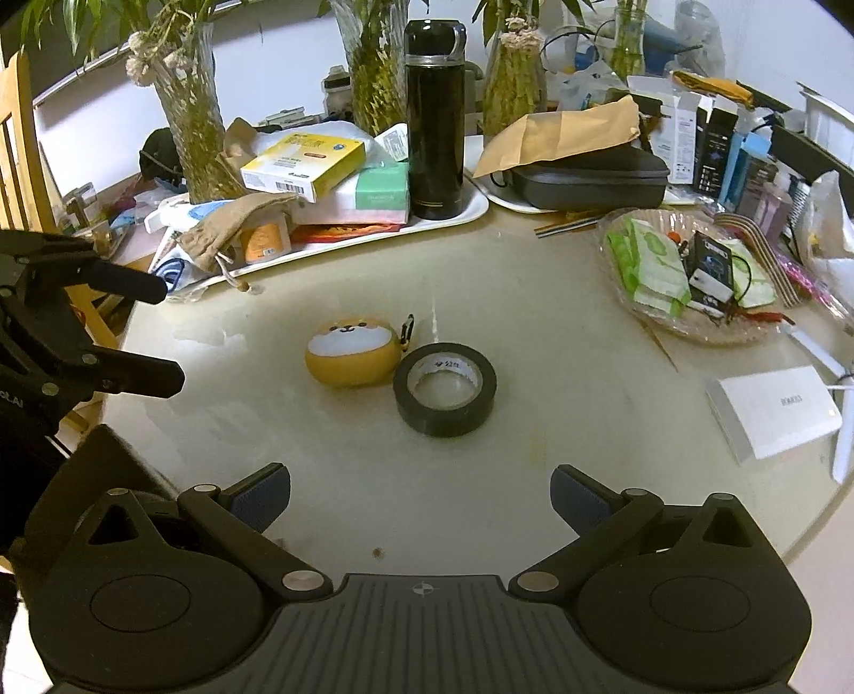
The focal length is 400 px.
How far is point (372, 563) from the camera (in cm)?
21.9
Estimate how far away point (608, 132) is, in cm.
33.5
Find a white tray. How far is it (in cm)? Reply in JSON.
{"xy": [475, 200], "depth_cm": 46.4}
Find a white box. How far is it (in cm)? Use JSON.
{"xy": [760, 399], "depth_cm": 24.4}
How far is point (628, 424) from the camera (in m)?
0.270
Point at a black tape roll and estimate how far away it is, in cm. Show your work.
Position in the image: (458, 420)
Endpoints: (393, 389), (495, 389)
Apparent size = 495 - 393 = 102 px
True size ~ 7.1 cm
Depth = focal length * true size / apparent size = 400 * 7.1 / 102 = 27.8 cm
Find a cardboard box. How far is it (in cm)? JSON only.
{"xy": [307, 165], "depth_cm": 37.7}
